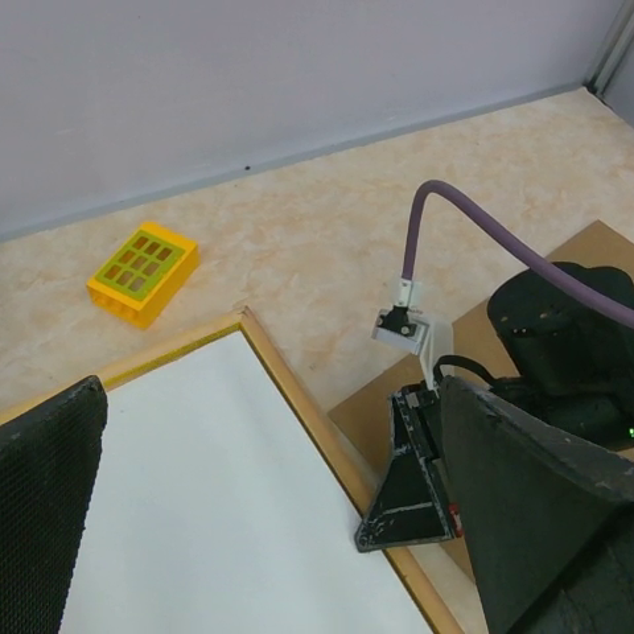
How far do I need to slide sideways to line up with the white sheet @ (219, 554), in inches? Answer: Left 1.6 inches
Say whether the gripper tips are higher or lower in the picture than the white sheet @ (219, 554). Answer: Higher
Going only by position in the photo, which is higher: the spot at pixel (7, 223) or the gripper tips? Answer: The spot at pixel (7, 223)
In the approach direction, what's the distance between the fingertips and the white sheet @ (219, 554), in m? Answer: 0.060 meters
